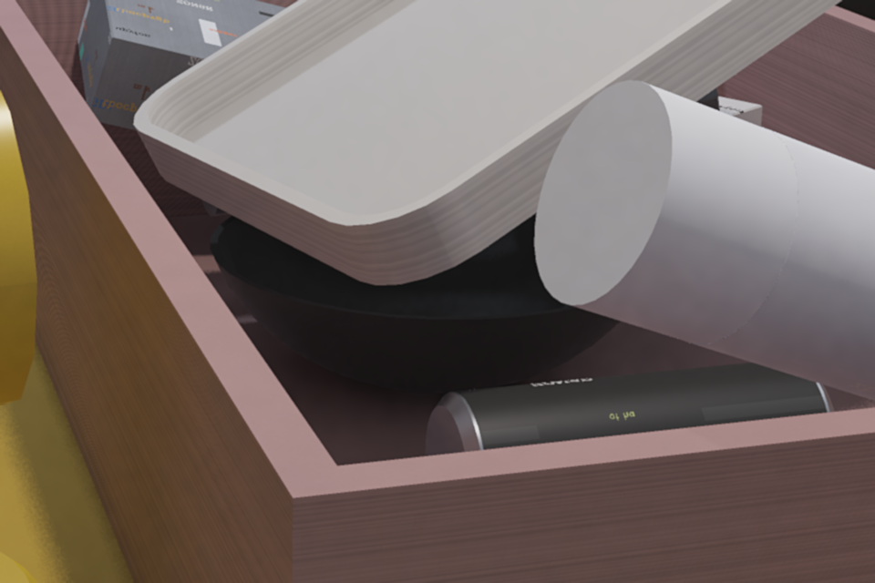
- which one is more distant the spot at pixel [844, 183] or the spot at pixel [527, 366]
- The spot at pixel [527, 366].
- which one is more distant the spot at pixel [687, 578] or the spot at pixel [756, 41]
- The spot at pixel [756, 41].
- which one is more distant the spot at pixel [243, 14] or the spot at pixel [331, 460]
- The spot at pixel [243, 14].
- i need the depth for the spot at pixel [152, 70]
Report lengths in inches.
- 35.3in.
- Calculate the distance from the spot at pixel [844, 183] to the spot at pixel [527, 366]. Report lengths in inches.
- 10.7in.
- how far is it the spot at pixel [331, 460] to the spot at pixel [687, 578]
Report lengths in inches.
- 3.5in.
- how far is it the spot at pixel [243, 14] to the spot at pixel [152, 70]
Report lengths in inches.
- 3.3in.
